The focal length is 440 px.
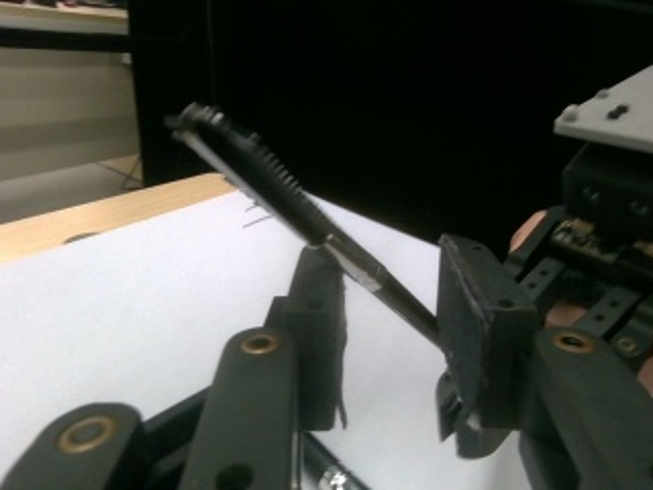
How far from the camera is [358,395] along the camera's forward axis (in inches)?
11.75

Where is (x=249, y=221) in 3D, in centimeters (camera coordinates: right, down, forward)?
(-8.4, -2.6, 49.5)

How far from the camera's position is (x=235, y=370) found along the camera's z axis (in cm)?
6.4

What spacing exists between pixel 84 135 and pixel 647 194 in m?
1.713

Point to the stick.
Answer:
(264, 178)

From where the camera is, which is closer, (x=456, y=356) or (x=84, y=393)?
(x=456, y=356)

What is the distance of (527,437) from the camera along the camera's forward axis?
2.83 inches

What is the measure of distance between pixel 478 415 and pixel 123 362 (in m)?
0.268

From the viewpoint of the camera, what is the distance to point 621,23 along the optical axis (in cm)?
83.4

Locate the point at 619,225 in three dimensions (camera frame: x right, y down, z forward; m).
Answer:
(0.123, -0.008, 0.178)

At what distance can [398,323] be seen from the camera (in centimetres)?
37.4

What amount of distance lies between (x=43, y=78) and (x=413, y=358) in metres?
1.482

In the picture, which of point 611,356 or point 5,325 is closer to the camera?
point 611,356

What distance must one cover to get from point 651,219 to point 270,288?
0.288 m

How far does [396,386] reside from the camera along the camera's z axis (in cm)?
31.0

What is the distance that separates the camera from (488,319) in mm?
74

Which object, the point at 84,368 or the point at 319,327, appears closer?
the point at 319,327

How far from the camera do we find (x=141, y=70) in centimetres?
118.5
